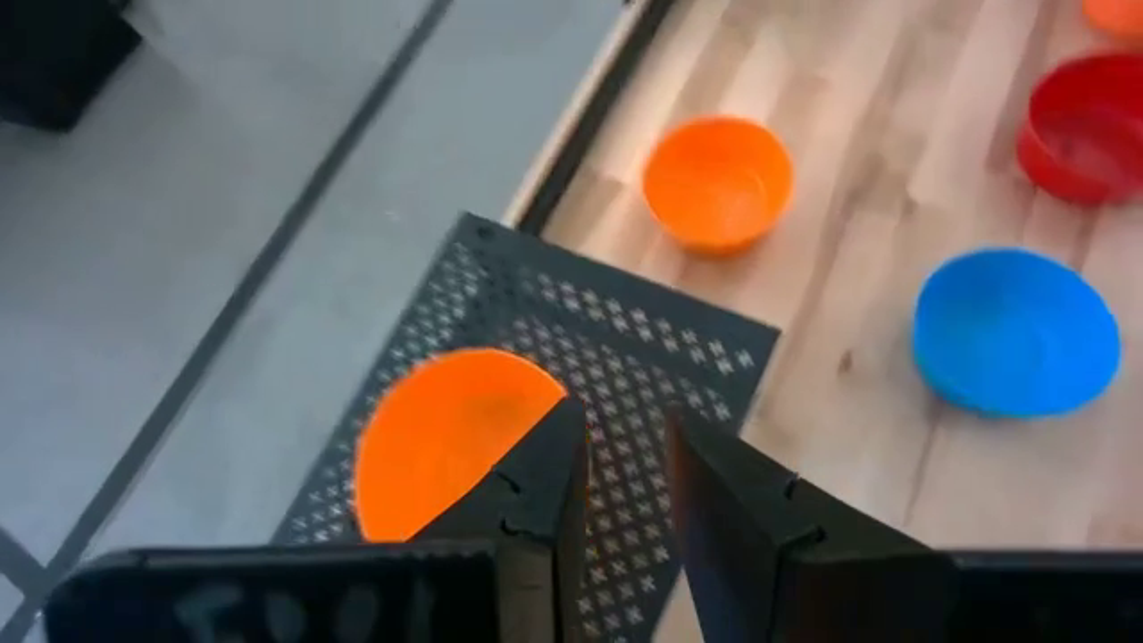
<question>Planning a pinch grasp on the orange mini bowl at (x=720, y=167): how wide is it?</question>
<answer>114 mm</answer>
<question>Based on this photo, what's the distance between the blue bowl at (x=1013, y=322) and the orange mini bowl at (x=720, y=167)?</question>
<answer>251 mm</answer>
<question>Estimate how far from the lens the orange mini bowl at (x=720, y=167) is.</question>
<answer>501 mm</answer>
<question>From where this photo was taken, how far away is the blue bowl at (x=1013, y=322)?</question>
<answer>419 mm</answer>
